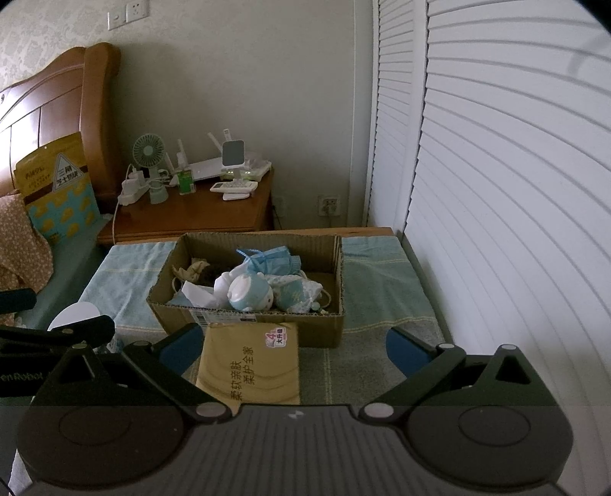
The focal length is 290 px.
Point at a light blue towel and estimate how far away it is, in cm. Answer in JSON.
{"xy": [126, 282], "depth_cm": 42.2}
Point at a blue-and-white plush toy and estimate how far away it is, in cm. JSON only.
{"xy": [248, 292], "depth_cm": 28.6}
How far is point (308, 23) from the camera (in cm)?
64.7
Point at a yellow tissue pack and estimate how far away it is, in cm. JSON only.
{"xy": [248, 366], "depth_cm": 24.1}
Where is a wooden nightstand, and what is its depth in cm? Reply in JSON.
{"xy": [199, 214], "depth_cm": 70.3}
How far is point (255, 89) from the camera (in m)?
0.793
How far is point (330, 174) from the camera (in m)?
0.982
